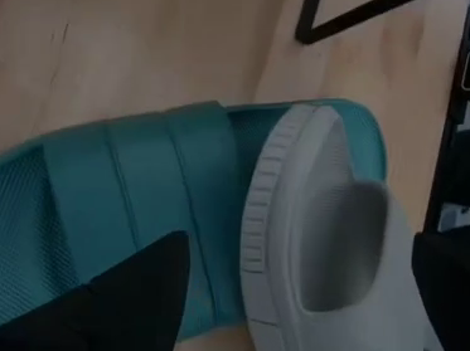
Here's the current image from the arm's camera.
- Would the teal slide located at (115, 181) lead if the teal slide located at (115, 181) and the black frame bar located at (319, 33) got reeled in toward the camera together?
1: no
2: yes
- 2: yes
- Is it false or true that the black frame bar located at (319, 33) lies on the side of the teal slide located at (115, 181) opposite the left?
1: false
2: true
- 2: true
- If this photo were rotated 90 degrees counterclockwise, would the black frame bar located at (319, 33) end up below or above the teal slide located at (115, 181)?
1: below
2: above
- 2: above
- Suppose a laser rangefinder on the camera measures both. Which reflection returns later, the black frame bar located at (319, 33) or the teal slide located at (115, 181)?
1: the teal slide
2: the black frame bar
- 2: the black frame bar
